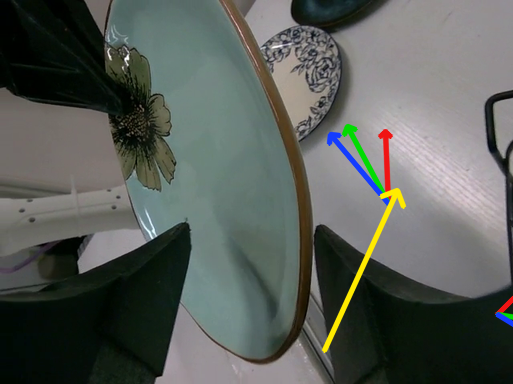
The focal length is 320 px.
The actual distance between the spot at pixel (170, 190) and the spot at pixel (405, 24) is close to 16 inches.
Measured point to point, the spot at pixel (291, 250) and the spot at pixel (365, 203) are 13 inches apart.
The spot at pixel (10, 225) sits 15 inches from the camera.
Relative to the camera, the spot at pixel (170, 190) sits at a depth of 8 inches.
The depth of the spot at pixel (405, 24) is 17 inches.
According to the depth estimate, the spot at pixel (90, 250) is 38 inches from the camera.
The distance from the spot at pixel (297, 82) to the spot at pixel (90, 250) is 32 inches.
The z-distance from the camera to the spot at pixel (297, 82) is 21 inches.
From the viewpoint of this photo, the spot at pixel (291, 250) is 5 inches away.
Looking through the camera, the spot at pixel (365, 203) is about 17 inches away.
